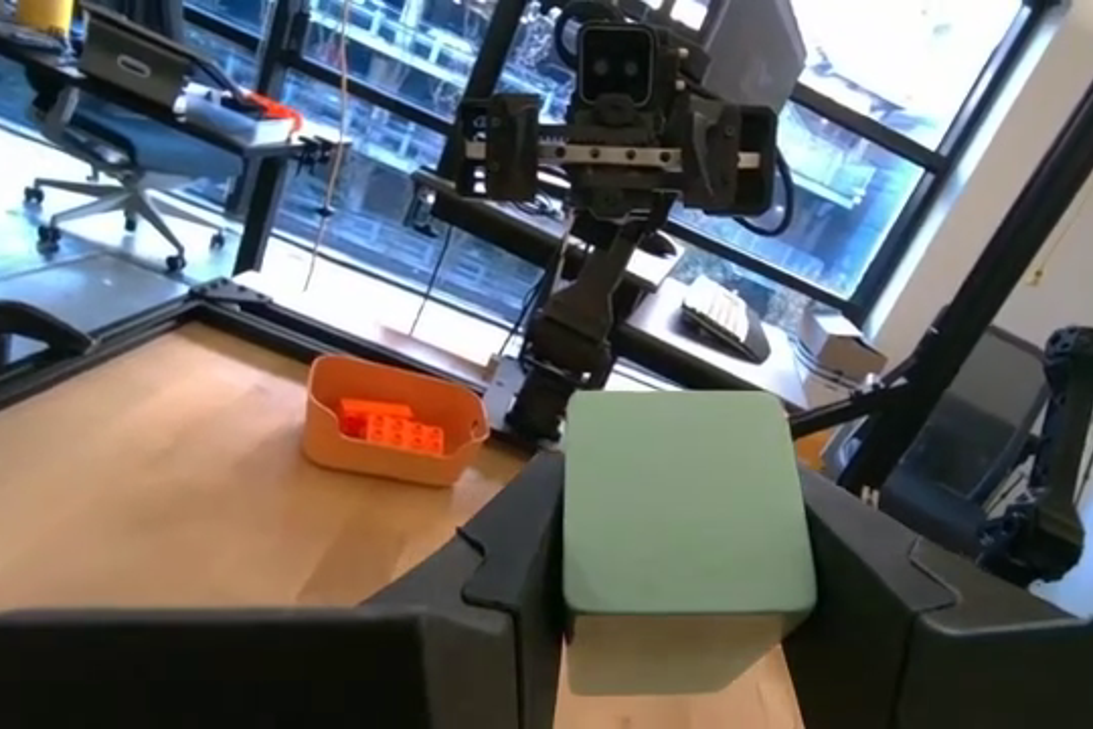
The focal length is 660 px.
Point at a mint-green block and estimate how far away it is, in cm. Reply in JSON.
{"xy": [687, 537], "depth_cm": 8.0}
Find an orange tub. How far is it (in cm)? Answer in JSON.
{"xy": [444, 403], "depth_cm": 62.6}
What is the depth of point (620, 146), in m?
0.398
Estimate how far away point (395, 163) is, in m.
3.274
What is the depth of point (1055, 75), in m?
2.936
